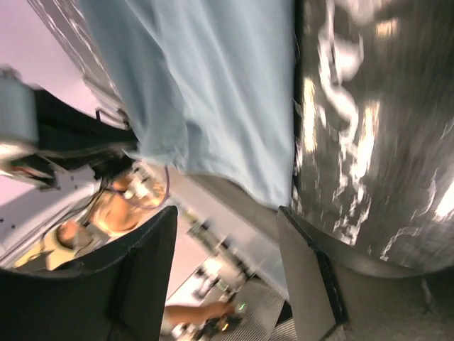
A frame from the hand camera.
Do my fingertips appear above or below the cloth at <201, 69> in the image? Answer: below
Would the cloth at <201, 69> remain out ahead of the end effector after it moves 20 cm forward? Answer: no
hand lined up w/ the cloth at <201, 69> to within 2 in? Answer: yes
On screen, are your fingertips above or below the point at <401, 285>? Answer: above
